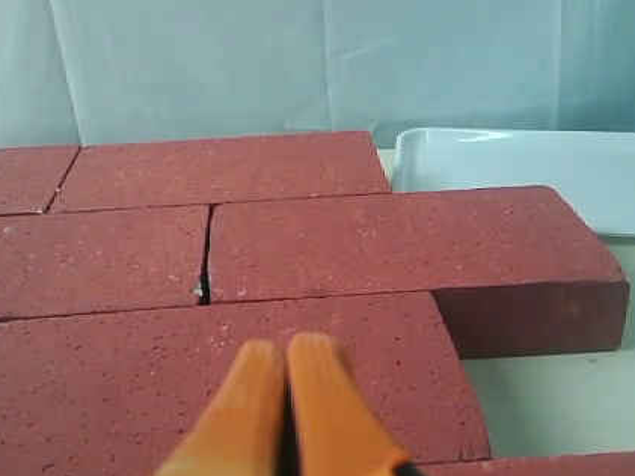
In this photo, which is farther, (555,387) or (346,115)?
(346,115)

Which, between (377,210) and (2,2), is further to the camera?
(2,2)

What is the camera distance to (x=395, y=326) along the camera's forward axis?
15.26 inches

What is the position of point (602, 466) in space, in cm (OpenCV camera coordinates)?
(11.3, 9.0, 30.7)

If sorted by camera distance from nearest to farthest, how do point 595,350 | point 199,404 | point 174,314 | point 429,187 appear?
1. point 199,404
2. point 174,314
3. point 595,350
4. point 429,187

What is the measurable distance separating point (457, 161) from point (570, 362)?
276 millimetres

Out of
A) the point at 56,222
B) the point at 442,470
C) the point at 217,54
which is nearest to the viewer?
the point at 442,470

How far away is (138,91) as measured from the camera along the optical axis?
696 millimetres

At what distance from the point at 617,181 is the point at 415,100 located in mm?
196

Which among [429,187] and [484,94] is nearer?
[429,187]

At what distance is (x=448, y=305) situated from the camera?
0.422 m

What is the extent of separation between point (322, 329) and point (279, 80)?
1.215ft

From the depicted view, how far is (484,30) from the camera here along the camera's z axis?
0.686 metres

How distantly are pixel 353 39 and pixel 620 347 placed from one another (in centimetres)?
36.8

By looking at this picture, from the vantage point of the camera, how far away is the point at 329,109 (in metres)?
0.715

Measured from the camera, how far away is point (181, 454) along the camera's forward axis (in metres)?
0.083

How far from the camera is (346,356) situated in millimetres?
367

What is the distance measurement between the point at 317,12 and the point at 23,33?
0.269m

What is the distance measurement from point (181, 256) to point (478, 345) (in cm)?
18.3

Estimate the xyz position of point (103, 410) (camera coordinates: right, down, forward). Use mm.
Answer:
(-96, 77, 337)

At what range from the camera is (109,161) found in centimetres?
57.3

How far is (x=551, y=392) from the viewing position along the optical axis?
1.375 feet

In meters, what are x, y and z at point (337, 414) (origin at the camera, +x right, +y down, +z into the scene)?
(0.002, 0.021, 0.092)
